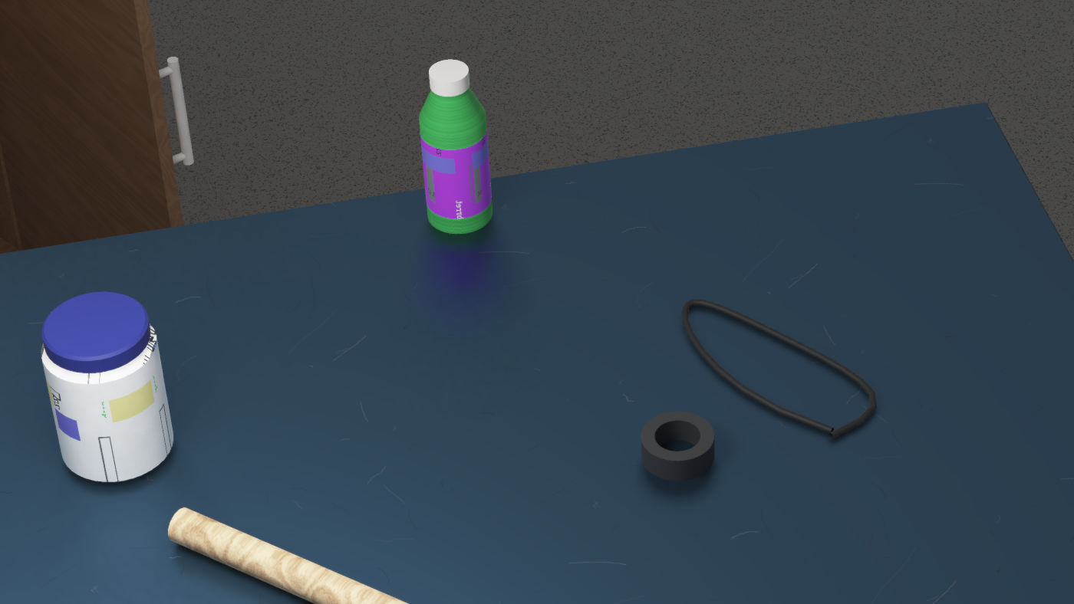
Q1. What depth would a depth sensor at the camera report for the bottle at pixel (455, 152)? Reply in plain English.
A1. Maybe 2.14 m.

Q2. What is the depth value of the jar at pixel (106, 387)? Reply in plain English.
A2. Looks like 1.93 m.

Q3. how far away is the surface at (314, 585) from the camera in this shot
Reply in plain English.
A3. Somewhere near 1.87 m.

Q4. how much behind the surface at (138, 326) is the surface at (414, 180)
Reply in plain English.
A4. The surface at (414, 180) is 1.83 m farther back.

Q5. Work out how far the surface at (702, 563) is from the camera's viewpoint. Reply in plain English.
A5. It's 1.90 m away.

